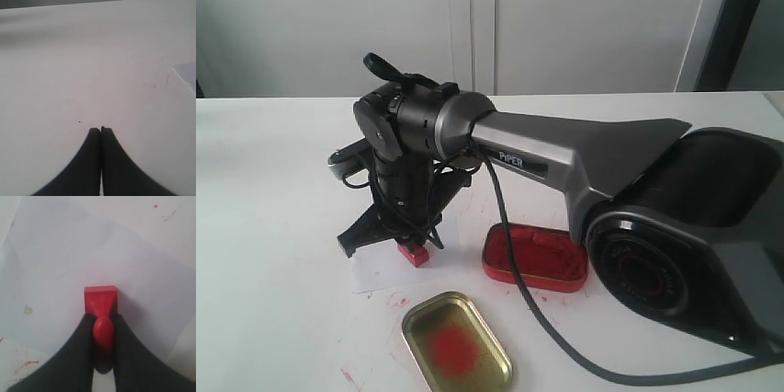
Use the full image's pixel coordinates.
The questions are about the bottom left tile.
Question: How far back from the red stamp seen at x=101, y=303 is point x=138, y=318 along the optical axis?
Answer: ~2.2 cm

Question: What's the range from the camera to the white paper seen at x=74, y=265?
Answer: ~12.7 cm

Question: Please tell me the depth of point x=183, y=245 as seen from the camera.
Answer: ~12.6 cm

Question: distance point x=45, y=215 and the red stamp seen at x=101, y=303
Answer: ~6.2 cm

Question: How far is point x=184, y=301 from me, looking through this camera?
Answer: ~13.4 cm

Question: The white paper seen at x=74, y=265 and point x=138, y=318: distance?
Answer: ~5.5 cm

